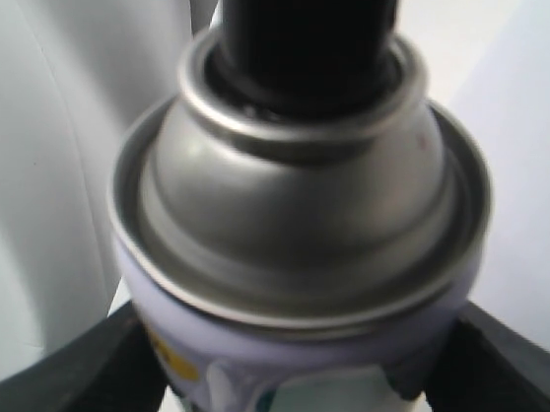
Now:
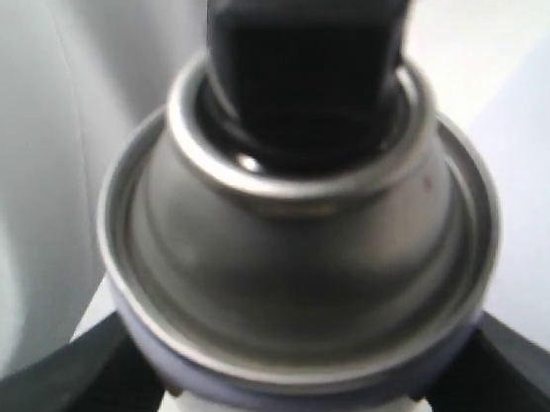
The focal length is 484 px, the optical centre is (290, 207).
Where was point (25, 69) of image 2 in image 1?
[14, 92]
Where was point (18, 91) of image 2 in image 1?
[9, 114]
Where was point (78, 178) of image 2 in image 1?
[79, 195]
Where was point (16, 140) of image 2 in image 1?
[13, 163]
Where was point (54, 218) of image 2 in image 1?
[60, 236]
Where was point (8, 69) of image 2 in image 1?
out of view
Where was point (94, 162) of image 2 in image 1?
[93, 177]
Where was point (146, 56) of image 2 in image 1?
[133, 66]
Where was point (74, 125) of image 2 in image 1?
[69, 143]
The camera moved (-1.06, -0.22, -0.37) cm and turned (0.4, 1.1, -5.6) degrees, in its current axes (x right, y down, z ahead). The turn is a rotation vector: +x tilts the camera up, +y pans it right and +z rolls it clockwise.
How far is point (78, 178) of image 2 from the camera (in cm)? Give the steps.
Same point in image 1: (79, 195)
Lens distortion: small
With the camera's turn undone = (79, 195) rotated by (-0.4, -1.1, 5.6) degrees = (70, 177)
Parallax in x = 70 - 78 = -8 px, too small to triangulate
Depth by eye ≈ 79.4 cm
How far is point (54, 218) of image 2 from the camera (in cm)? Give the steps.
Same point in image 1: (60, 236)
Lens distortion: small
With the camera's turn undone = (60, 236) rotated by (-0.4, -1.1, 5.6) degrees = (47, 216)
Parallax in x = 47 - 54 = -7 px, too small to triangulate
Depth by eye ≈ 82.6 cm
